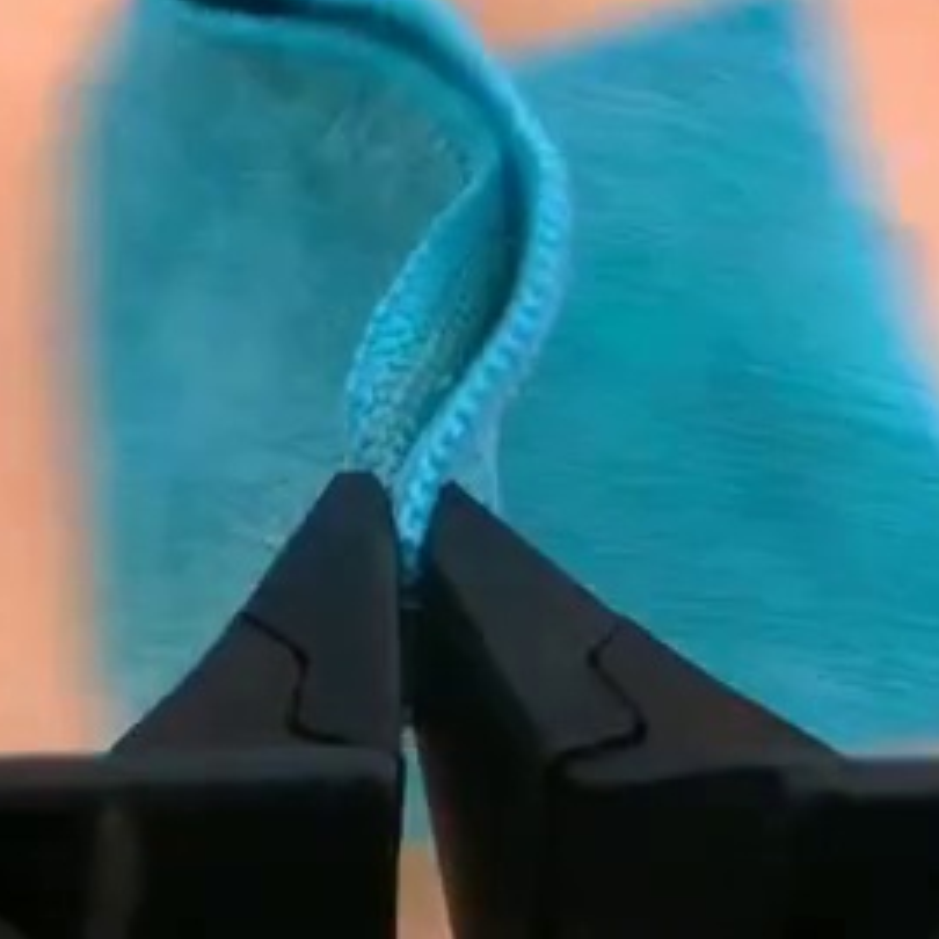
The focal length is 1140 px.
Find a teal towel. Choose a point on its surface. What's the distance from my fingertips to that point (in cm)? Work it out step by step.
Where the fingertips would meet: pixel (419, 520), depth: about 10.9 cm
Teal towel: pixel (784, 422), depth: about 20.9 cm
Ahead = object depth - fingertip depth = 20.9 - 10.9 = 10.0 cm
Right of the fingertips: about 7.7 cm
Down from the fingertips: about -0.1 cm
Straight-line distance = sqrt(ahead^2 + right^2 + down^2) = sqrt(10.0^2 + 7.7^2 + (-0.1)^2) = 12.6 cm
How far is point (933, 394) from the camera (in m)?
0.207
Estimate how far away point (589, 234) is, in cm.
23.2
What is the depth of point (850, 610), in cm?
19.3
